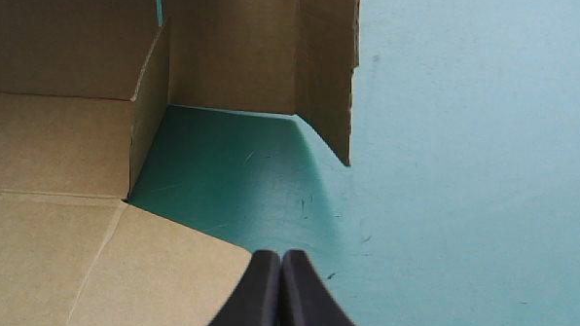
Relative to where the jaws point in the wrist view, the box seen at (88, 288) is 9.3 centimetres down.
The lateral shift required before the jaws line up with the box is 10.7 centimetres to the left.
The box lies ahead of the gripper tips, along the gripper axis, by 12.7 centimetres.
